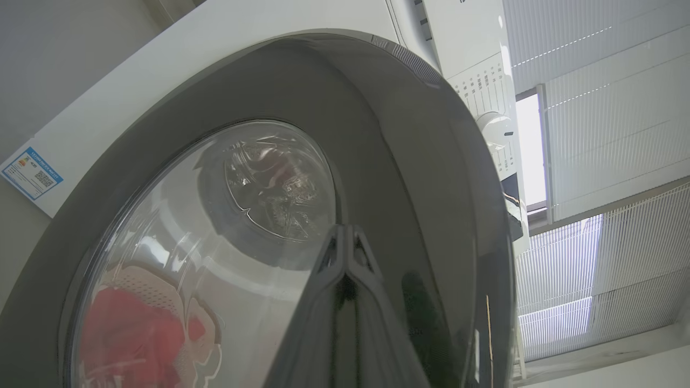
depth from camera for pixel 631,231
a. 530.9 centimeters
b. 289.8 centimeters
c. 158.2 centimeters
c.

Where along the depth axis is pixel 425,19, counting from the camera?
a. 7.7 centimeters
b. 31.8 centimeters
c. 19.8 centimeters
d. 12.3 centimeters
b.

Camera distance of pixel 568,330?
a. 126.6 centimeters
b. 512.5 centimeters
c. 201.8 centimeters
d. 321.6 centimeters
c.

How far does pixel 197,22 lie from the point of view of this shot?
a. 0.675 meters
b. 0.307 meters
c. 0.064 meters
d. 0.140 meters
b.

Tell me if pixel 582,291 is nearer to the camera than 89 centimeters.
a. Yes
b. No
b.

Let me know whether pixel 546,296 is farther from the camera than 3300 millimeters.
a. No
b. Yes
a.

